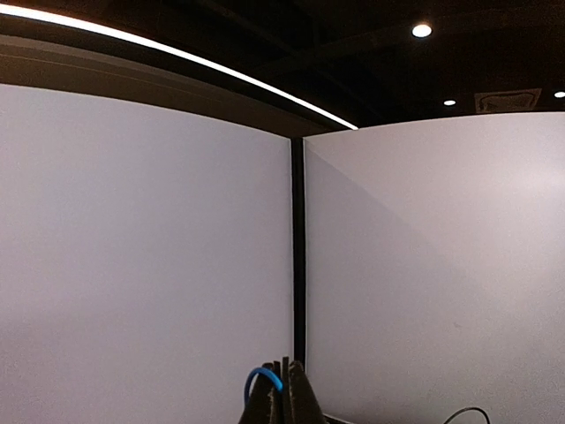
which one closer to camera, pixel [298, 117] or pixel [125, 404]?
pixel [125, 404]
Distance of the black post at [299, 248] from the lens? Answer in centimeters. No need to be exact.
approximately 97 centimetres
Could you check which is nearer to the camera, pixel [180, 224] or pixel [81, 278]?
pixel [81, 278]
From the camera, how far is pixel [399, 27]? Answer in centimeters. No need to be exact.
approximately 202 centimetres
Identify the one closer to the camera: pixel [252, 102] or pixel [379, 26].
pixel [379, 26]
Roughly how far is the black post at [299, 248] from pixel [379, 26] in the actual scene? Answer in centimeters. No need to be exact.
approximately 229 centimetres
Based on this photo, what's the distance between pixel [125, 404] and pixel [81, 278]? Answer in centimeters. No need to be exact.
approximately 29 centimetres
